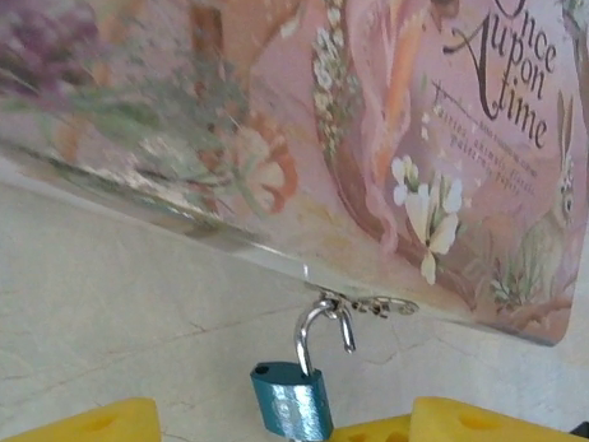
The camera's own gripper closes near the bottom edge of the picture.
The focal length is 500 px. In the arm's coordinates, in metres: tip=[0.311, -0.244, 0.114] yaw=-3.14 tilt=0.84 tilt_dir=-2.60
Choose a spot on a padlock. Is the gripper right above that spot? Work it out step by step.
Padlock: at (290, 389)
Going straight down, the gripper lands at: (80, 332)
Error right in the picture: about 0.048 m
Error up in the picture: about -0.019 m
Picture right, in the arm's axes = (cos(yaw), sin(yaw)) = (cos(-3.14), sin(-3.14)) = (-1.000, -0.002)
Picture up, in the arm's axes = (-sin(yaw), cos(yaw)) = (0.002, -1.000)
Move = error right * picture right + error up * picture up = 0.048 * (-1.000, -0.002) + (-0.019) * (0.002, -1.000) = (-0.048, 0.019) m
Target = tip + move = (0.311, -0.244) + (-0.048, 0.019) = (0.263, -0.225) m
Distance to move = sqrt((-0.048)^2 + 0.019^2) = 0.052 m
Lined up (within 0.02 m)? 0.052 >= 0.02, so no
